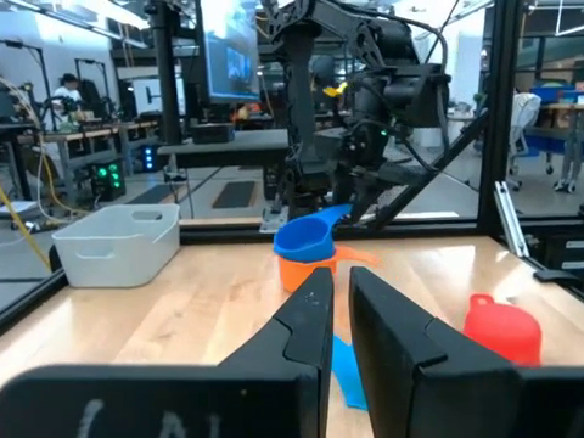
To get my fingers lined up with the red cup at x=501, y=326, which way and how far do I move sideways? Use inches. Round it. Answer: Right: 7 in
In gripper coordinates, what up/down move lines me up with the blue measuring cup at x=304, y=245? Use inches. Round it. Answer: Down: 6 in
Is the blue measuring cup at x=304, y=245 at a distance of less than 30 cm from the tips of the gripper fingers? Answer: No
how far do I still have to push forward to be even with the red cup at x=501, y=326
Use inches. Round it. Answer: 9 in
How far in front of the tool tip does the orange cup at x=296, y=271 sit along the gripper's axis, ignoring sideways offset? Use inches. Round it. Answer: 15 in
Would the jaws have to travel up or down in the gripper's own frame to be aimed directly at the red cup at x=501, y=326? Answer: Down
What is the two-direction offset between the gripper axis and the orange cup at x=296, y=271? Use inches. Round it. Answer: Left: 1 in and down: 7 in
